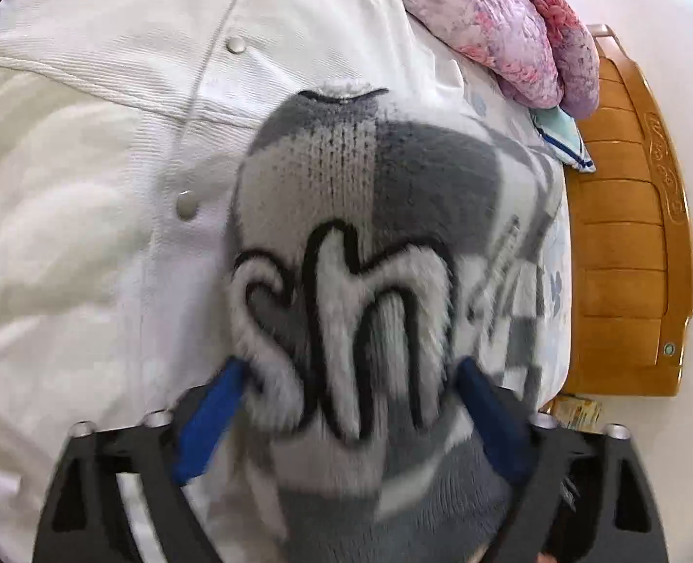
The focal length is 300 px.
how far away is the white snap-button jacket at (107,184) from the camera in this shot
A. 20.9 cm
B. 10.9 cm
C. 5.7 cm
B.
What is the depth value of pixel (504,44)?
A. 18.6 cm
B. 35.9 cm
B.
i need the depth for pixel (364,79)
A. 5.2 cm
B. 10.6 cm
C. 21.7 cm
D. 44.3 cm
C.
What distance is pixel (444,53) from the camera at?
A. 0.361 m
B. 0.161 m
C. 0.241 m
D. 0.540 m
A.
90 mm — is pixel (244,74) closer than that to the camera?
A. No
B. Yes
A.
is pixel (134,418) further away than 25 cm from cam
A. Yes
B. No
B.
